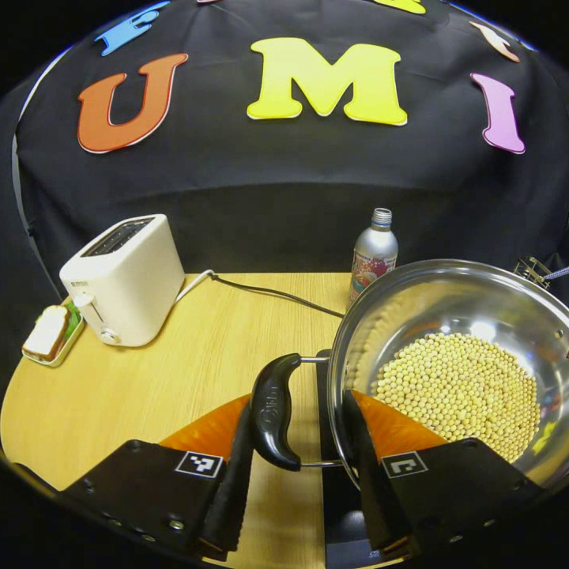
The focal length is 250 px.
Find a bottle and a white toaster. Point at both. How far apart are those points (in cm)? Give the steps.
Bottle: pixel (376, 250), depth ≈ 30.3 cm
White toaster: pixel (123, 275), depth ≈ 26.3 cm
Gap in the image plane ≈ 32.6 cm
Depth gap = 30.3 - 26.3 = 4.0 cm
Straight-line distance = √(gap in the image plane² + depth gap²) = √(32.6² + 4.0²) = 32.8 cm
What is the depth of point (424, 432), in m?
0.088
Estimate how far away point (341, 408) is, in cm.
11.8
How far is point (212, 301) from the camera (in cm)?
41.0
